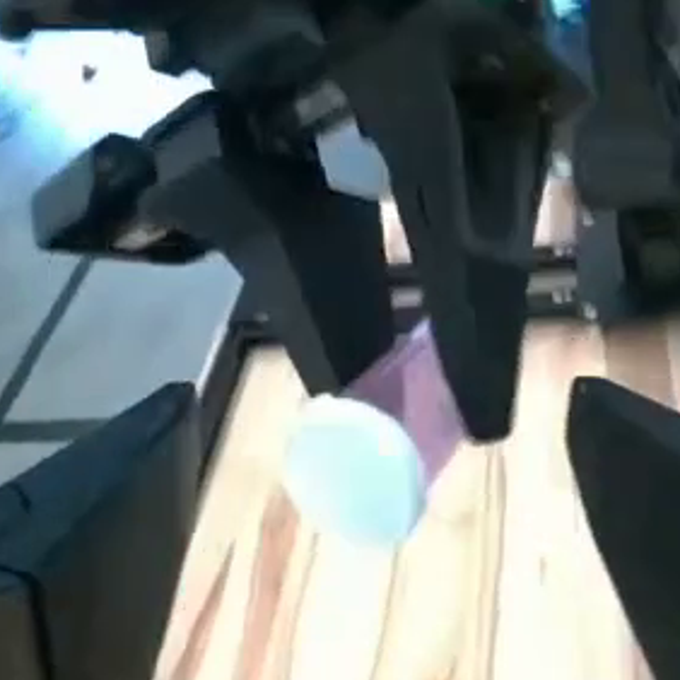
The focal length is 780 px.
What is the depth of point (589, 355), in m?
0.59
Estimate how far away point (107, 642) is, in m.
0.07
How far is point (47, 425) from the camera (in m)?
2.10
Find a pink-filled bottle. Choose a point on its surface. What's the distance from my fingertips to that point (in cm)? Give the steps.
Where the fingertips would meet: at (381, 416), depth: about 11.0 cm
Pink-filled bottle: at (374, 442), depth: about 12.9 cm
Forward = object depth - fingertip depth = 12.9 - 11.0 = 1.9 cm
Right of the fingertips: about 0.1 cm
Down from the fingertips: about 0.8 cm
Distance = sqrt(forward^2 + right^2 + down^2) = sqrt(1.9^2 + 0.1^2 + 0.8^2) = 2.1 cm
